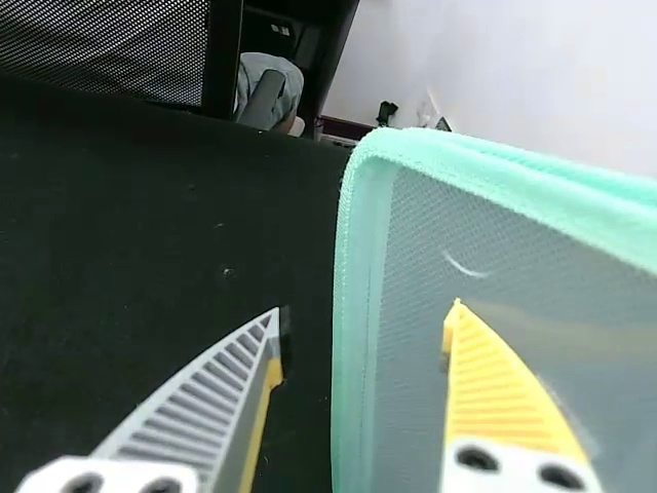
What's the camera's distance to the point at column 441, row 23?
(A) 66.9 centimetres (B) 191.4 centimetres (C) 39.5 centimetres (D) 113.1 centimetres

B

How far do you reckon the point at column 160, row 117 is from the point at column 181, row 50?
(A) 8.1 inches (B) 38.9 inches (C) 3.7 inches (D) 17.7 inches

A

